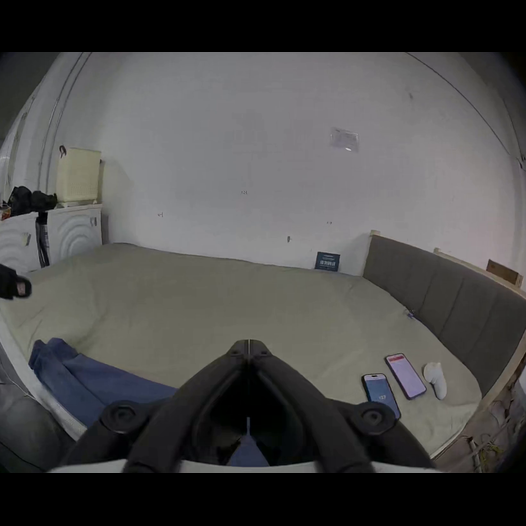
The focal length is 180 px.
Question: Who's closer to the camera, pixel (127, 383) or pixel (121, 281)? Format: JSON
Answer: {"answer": "pixel (127, 383)"}

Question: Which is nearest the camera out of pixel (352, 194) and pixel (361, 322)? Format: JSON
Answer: {"answer": "pixel (361, 322)"}

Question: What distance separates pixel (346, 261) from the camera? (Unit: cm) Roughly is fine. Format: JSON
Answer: {"answer_cm": 127}

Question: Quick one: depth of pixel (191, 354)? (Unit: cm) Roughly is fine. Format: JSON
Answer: {"answer_cm": 38}

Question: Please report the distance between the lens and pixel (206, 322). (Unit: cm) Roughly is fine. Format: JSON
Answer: {"answer_cm": 52}

